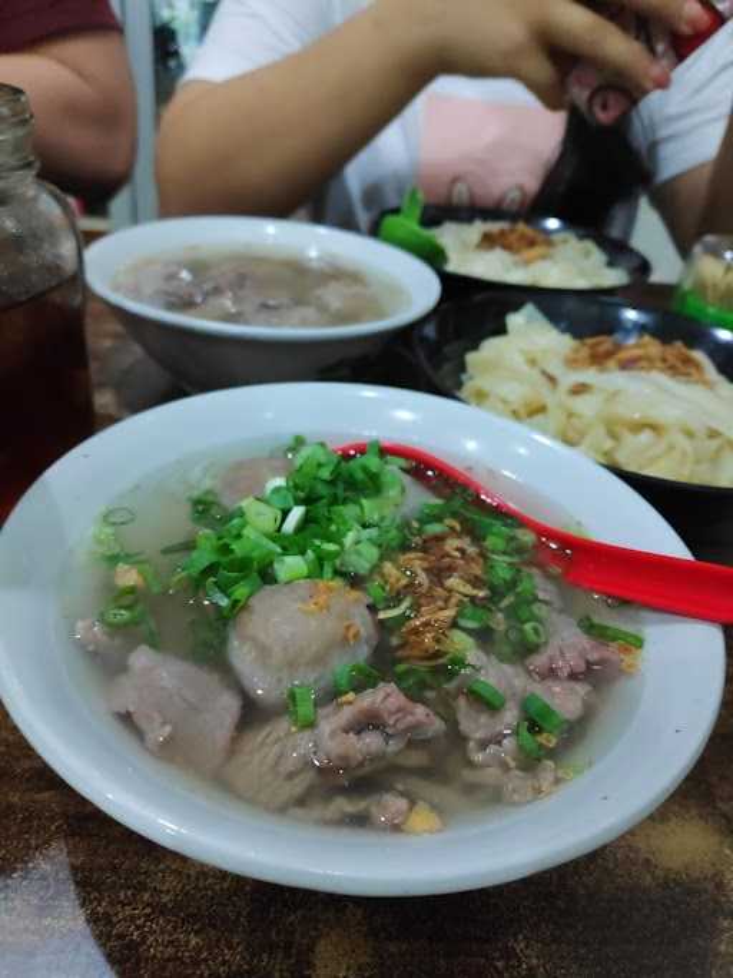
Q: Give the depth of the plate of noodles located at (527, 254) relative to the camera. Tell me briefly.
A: I'd estimate 67.1 centimetres.
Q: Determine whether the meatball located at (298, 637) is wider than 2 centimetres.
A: yes
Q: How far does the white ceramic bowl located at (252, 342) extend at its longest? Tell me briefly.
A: close to 14.3 centimetres
